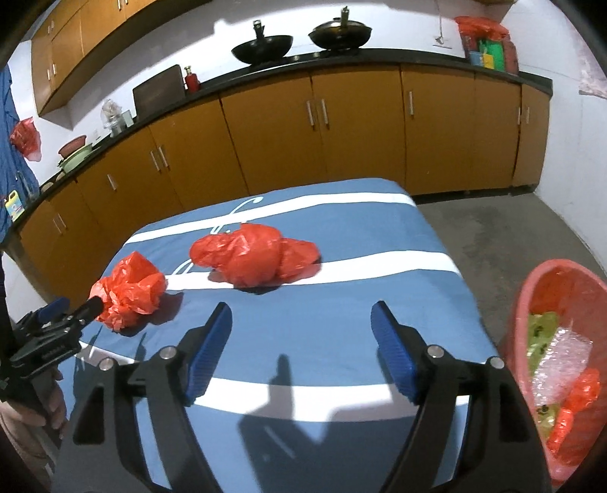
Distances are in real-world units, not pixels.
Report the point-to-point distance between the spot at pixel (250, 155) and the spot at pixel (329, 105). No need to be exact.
0.40 m
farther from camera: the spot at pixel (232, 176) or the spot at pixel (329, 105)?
The spot at pixel (232, 176)
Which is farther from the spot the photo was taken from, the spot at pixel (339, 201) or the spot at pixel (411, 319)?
The spot at pixel (339, 201)
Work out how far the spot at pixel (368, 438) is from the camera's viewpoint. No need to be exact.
0.11 m
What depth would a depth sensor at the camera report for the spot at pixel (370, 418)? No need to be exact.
0.12 m
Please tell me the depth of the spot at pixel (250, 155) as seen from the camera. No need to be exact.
0.95 m
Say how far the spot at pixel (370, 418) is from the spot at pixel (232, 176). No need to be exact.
1.05 m
